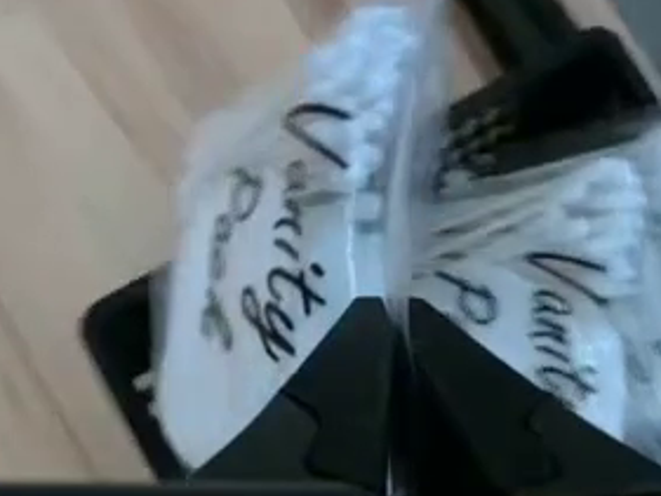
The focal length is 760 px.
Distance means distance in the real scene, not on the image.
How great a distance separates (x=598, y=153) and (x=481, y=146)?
3.3cm

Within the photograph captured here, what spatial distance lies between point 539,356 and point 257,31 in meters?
0.13

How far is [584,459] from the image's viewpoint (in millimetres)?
64

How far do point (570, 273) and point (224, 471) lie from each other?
0.458ft

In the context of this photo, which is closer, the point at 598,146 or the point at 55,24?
the point at 598,146

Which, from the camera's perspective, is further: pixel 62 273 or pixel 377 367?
pixel 62 273

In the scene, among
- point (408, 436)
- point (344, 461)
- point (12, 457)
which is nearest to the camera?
point (344, 461)

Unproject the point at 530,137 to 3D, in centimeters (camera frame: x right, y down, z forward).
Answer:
(5.5, -3.1, 21.1)

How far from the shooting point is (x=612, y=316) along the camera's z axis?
0.600 feet

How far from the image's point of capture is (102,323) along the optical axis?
0.18 meters

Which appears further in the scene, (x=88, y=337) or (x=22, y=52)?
(x=22, y=52)

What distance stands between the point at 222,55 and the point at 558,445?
0.654 feet

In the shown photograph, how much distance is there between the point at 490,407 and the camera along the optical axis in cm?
7.3

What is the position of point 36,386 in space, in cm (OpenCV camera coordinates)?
(-8.8, 4.1, 22.9)

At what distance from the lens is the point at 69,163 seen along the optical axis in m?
0.23

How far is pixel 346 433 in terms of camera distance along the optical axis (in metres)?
0.07

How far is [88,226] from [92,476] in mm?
74

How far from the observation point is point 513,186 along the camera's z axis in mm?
197

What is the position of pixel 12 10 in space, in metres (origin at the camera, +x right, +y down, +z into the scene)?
(-0.100, -0.075, 0.235)

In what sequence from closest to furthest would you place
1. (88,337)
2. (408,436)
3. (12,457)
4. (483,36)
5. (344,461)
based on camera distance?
1. (344,461)
2. (408,436)
3. (88,337)
4. (12,457)
5. (483,36)

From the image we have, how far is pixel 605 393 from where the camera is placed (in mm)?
181

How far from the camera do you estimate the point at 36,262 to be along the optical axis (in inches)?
9.11

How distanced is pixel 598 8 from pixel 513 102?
0.07 meters
